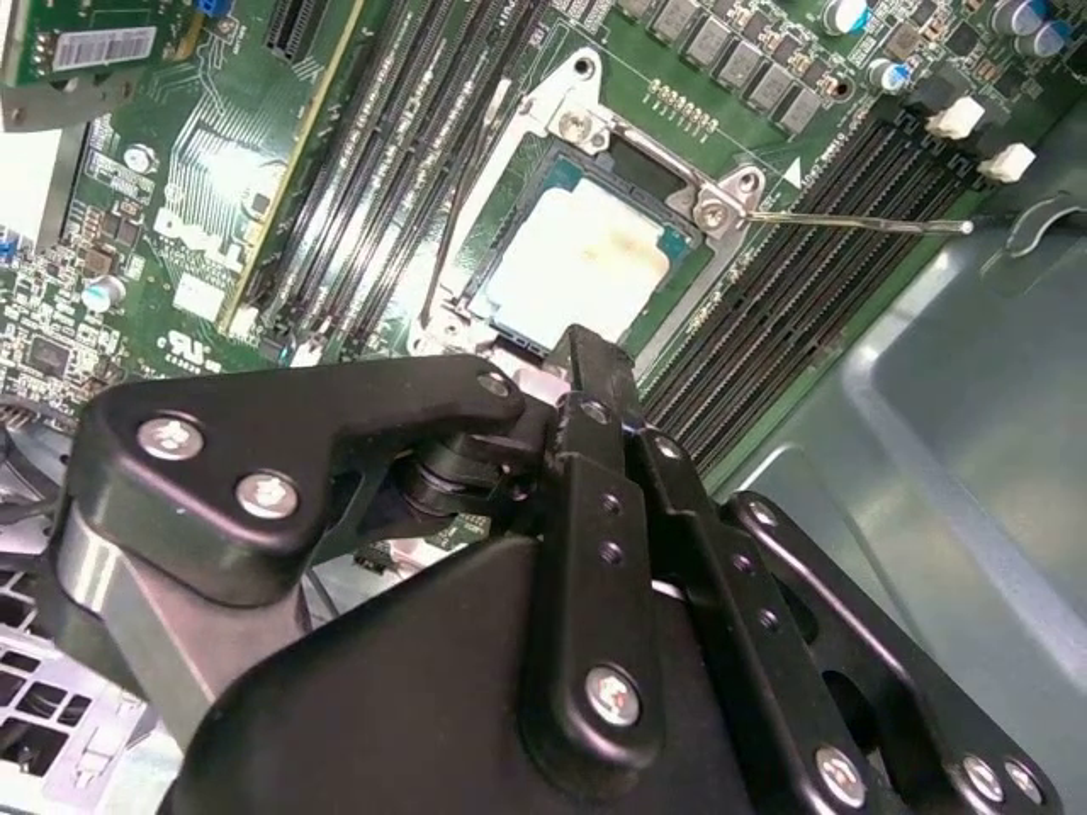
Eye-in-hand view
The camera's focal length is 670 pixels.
The distance between the lens and the cpu at <578, 255> is 0.194 m.
As the crow flies, the thin metal lever at <858, 223> to the cpu at <578, 255> is 0.082 m.
To fit around the cpu at <578, 255>, the fingers should spread 0.044 m.
